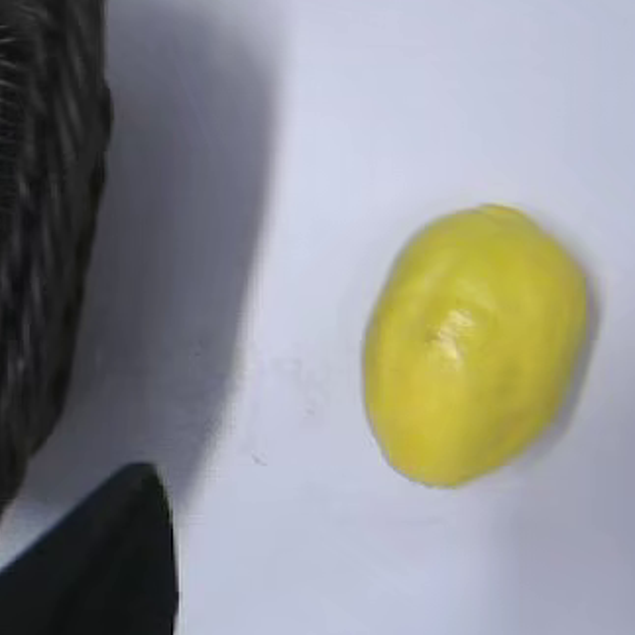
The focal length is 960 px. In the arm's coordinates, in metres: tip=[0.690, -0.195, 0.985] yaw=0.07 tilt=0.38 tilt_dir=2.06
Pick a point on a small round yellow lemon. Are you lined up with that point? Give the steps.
Small round yellow lemon: at (474, 345)
Going straight down, the gripper lands at: (496, 384)
Offset right in the image ≈ -0.006 m
Offset up in the image ≈ 0.011 m
Image right, in the arm's axes = (cos(yaw), sin(yaw)) = (cos(0.07), sin(0.07)) = (0.998, 0.070)
Image up, in the arm's axes = (-sin(yaw), cos(yaw)) = (-0.070, 0.998)
Move = offset right × image right + offset up × image up = -0.006 × (0.998, 0.070) + 0.011 × (-0.070, 0.998) = (-0.007, 0.011) m
Goal = tip + move = (0.690, -0.195) + (-0.007, 0.011) = (0.683, -0.184) m
Length of the move = √((-0.007)² + 0.011²) = 0.013 m
Lined up (within 0.02 m)? 0.013 < 0.02, so yes
